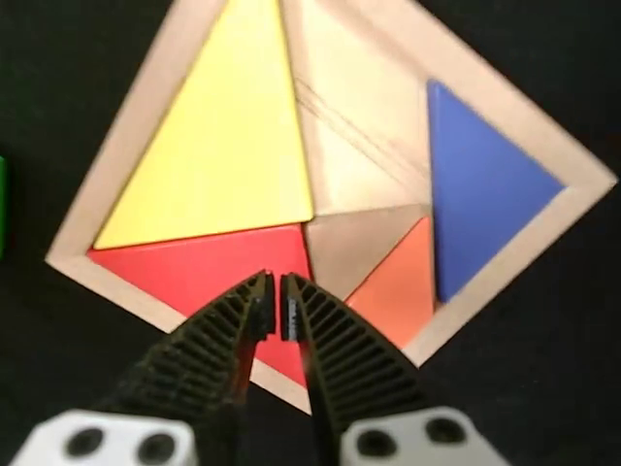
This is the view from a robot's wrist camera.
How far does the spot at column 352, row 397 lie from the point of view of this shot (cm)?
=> I'd estimate 8.6 cm.
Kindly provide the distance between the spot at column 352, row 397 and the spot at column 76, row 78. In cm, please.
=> roughly 11.7 cm
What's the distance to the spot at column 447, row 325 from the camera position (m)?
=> The depth is 0.151 m.
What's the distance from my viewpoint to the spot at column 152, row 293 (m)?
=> I'd say 0.151 m.
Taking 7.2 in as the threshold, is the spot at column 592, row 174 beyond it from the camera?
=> Nope
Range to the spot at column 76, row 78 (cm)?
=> I'd estimate 13.0 cm.
